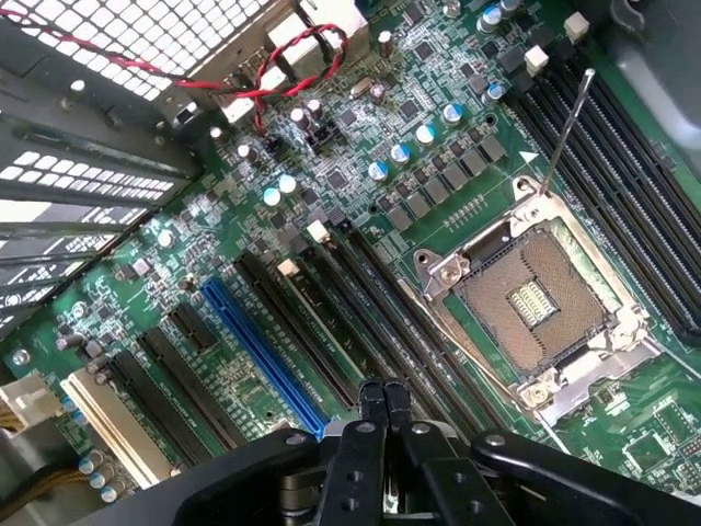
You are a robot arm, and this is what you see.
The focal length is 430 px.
How wide must the gripper open to fit around the empty processor socket? No need to be exact.
5 centimeters
So how far away from us is the empty processor socket in this picture? No need to be exact.
20 centimeters
